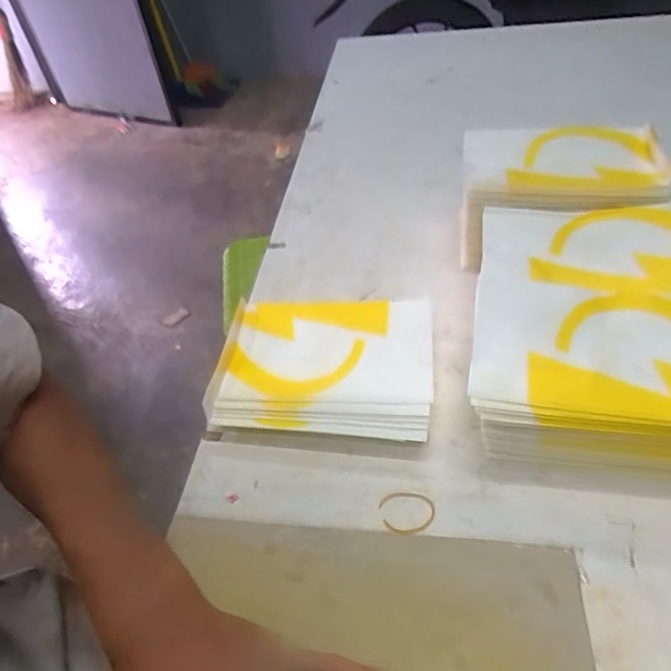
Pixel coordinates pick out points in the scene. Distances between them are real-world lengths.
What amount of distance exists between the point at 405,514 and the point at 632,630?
151 millimetres

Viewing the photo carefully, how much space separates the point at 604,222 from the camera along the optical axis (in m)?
0.468

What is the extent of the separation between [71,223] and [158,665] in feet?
7.019

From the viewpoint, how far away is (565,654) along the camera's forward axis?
0.978 feet

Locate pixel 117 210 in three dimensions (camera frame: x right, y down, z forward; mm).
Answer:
(-867, -493, 2090)

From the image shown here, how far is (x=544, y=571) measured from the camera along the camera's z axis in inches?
13.09

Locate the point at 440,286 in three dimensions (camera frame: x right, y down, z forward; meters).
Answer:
(0.110, -0.051, 0.554)

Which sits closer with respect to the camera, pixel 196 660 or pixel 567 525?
pixel 196 660

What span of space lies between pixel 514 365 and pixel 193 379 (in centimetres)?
122.6

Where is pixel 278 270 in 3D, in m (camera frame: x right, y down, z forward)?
(-0.066, -0.073, 0.601)

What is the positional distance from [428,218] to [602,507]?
15.07 inches

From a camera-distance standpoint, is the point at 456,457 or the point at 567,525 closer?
the point at 567,525

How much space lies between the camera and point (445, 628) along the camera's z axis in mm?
315

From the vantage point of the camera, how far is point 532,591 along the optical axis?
0.326 metres

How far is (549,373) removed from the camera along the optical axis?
359mm

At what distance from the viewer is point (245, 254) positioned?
100.3 cm

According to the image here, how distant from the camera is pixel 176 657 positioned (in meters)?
0.261

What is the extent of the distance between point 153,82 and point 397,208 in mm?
2335

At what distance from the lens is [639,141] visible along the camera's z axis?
1.713ft

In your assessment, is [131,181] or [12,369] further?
[131,181]

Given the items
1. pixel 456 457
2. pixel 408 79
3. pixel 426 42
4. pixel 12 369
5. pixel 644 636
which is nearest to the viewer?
pixel 644 636

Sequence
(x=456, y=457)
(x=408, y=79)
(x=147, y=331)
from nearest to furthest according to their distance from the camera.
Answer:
(x=456, y=457) < (x=408, y=79) < (x=147, y=331)

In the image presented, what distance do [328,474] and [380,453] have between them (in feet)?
0.147
